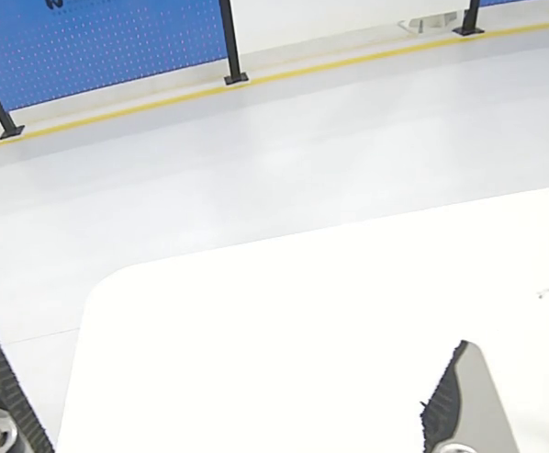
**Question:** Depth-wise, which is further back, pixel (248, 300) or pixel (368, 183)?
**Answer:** Pixel (368, 183).

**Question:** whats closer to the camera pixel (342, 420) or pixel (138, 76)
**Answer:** Pixel (342, 420).

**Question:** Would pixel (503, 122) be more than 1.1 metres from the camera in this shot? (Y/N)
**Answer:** Y.

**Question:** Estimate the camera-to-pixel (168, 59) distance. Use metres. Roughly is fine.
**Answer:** 2.9 metres.

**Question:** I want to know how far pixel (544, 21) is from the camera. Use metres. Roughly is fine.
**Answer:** 3.1 metres.

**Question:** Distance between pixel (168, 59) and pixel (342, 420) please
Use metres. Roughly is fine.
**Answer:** 2.9 metres.

